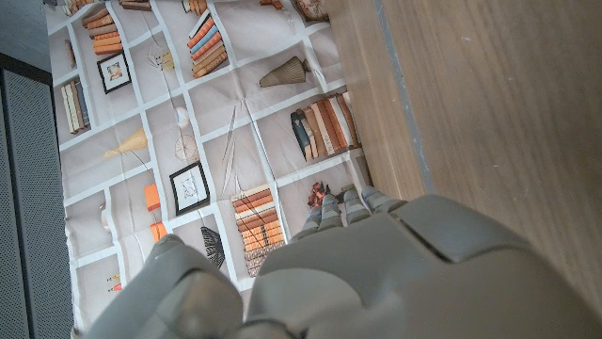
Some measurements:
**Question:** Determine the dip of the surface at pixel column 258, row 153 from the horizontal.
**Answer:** 88°

